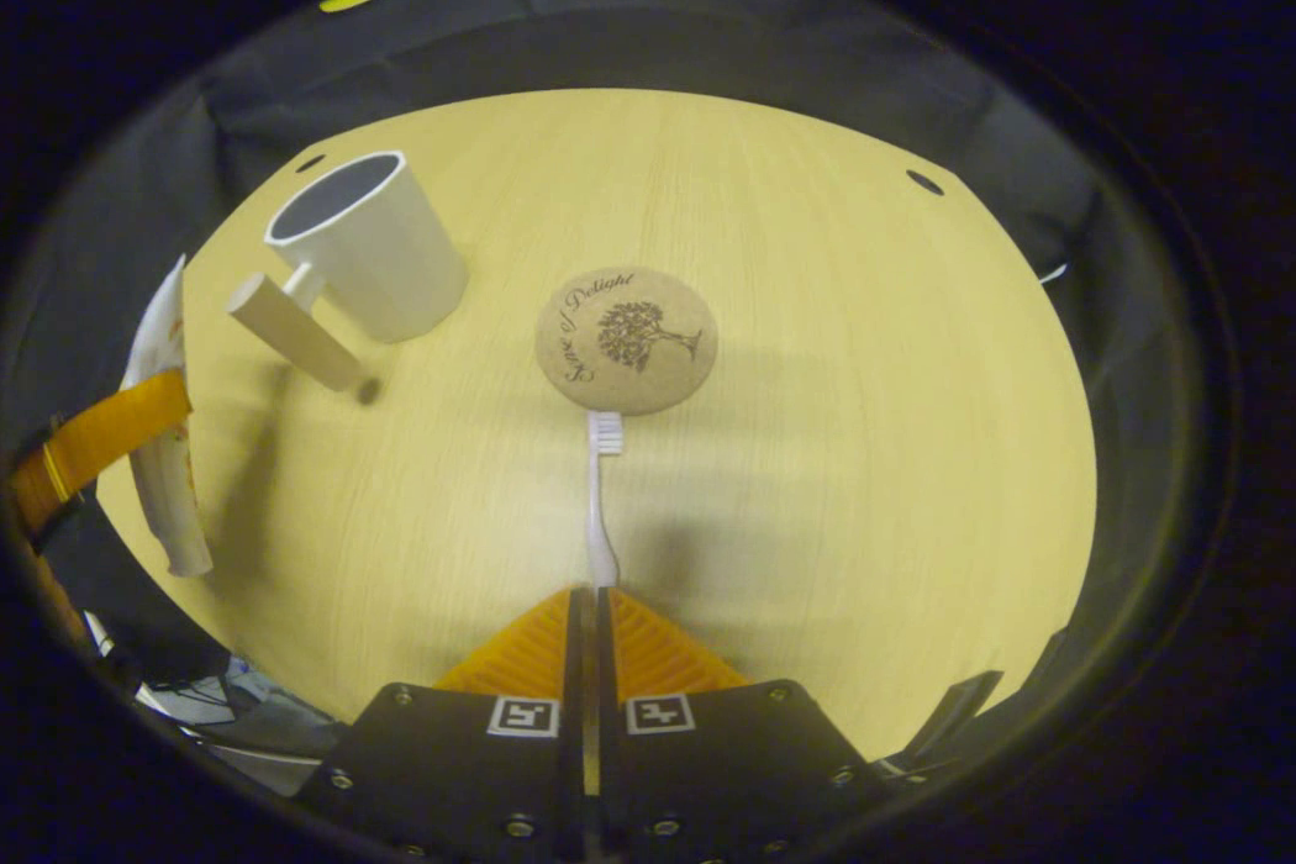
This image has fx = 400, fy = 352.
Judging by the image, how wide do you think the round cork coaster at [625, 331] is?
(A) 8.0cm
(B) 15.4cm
A
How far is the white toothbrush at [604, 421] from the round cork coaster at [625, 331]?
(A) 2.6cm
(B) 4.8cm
B
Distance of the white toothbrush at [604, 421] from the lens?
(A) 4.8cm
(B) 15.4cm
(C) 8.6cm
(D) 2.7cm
B
